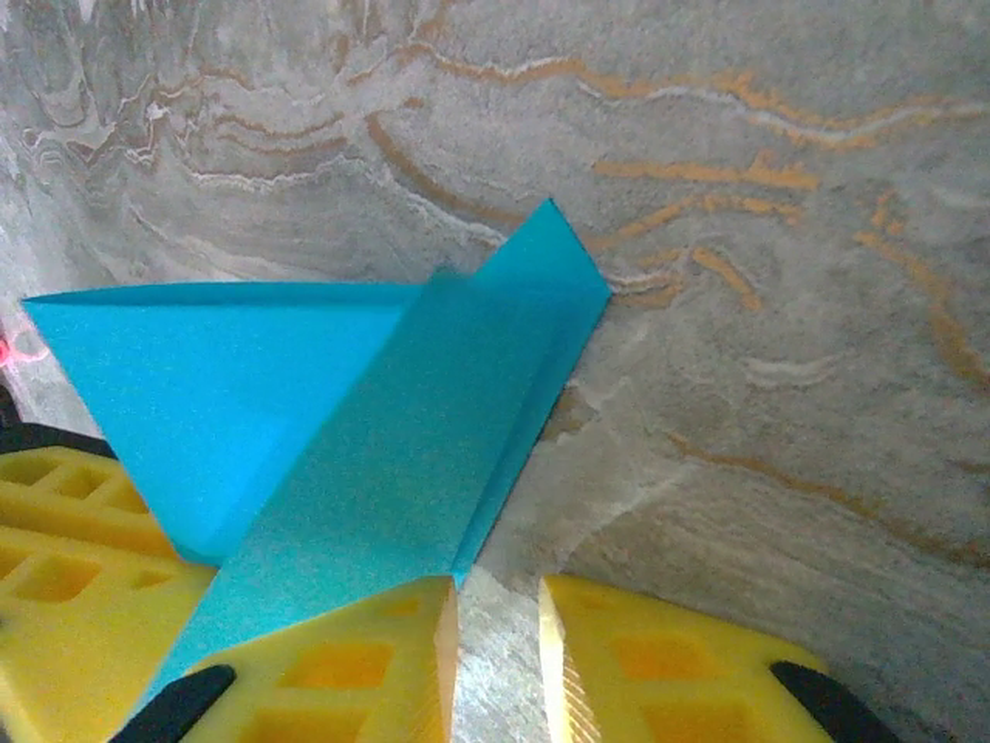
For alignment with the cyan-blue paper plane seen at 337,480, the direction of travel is left.
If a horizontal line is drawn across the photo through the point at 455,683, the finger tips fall above it.
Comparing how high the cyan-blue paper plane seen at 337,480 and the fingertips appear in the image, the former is higher.
